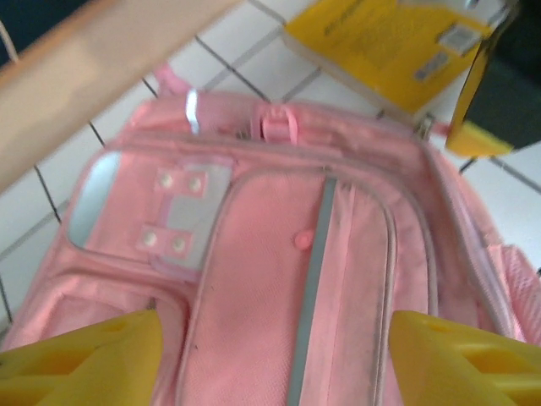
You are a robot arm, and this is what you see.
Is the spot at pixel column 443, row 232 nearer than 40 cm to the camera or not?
Yes
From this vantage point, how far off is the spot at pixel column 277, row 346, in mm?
236
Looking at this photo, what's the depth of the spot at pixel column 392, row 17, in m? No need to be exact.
0.39
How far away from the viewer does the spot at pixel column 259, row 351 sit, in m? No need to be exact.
0.24
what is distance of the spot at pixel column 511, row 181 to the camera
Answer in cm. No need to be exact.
30
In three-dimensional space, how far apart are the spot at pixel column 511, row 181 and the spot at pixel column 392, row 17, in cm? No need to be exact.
23
